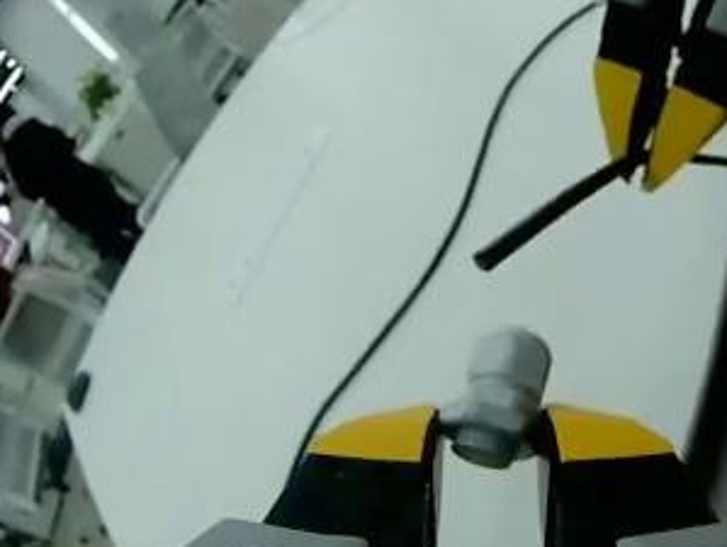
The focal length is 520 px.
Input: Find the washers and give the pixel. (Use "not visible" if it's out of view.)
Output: not visible
Input: Depth reading at the surface at <96, 25>? Report lengths in centimeters.
Output: 467.2 cm.
Input: Find the gland. Give the pixel, then the depth in centimeters. (Use "not visible" if it's out of view.)
Output: <499, 382>, 10.9 cm
